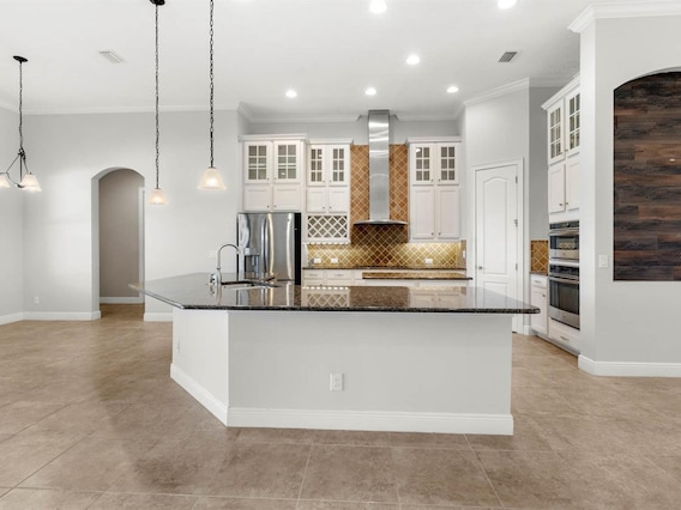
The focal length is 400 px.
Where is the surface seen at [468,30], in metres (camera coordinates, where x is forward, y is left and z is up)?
(4.14, -1.31, 2.31)

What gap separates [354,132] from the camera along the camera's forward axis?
6829 millimetres

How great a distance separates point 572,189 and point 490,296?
7.58 feet

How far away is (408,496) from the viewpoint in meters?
1.98

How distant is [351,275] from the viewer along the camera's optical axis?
20.3 ft

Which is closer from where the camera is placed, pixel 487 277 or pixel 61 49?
pixel 61 49

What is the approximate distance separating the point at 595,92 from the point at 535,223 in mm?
1911

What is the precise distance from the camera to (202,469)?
2203 millimetres

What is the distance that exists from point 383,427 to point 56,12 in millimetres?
4670

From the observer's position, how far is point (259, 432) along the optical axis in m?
2.64

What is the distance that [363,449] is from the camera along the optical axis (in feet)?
7.95

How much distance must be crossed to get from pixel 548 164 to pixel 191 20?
173 inches

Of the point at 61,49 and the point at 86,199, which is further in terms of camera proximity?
the point at 86,199

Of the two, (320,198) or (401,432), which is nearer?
(401,432)

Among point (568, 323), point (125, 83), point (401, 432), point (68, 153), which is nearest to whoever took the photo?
point (401, 432)

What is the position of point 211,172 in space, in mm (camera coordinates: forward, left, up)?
(3604, 1156, 737)

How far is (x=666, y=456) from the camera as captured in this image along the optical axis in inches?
92.8

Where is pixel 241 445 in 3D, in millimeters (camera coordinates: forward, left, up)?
(2465, 607, -1172)

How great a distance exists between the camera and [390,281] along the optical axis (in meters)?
5.75

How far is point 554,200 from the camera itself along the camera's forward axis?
476 centimetres

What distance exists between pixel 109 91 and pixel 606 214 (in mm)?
6390

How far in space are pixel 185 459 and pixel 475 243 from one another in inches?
187

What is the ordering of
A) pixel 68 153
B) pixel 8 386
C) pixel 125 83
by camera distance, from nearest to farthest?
pixel 8 386
pixel 125 83
pixel 68 153
